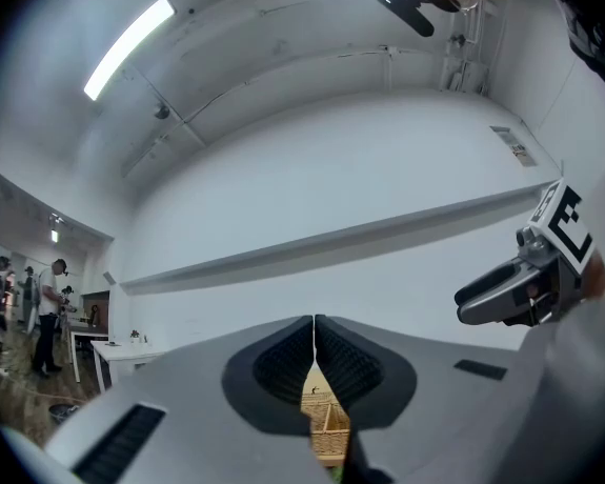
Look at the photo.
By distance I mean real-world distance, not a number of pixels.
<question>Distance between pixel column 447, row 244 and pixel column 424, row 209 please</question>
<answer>Roughly 30.8 cm</answer>
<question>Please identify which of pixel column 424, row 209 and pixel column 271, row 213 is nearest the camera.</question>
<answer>Pixel column 424, row 209</answer>
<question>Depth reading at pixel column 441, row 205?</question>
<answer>Roughly 70.8 cm</answer>
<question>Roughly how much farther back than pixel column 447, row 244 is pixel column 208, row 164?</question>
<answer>Roughly 71.2 cm</answer>
